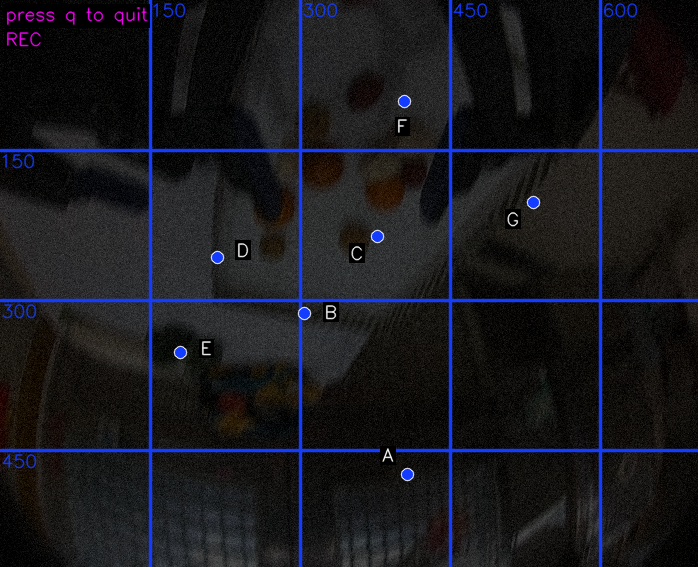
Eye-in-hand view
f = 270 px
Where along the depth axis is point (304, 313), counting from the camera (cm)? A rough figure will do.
32cm.
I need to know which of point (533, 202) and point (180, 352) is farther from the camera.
Point (533, 202).
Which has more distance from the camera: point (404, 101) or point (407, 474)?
Point (407, 474).
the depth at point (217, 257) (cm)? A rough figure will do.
24cm.
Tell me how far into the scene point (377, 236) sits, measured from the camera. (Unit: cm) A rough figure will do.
26cm.
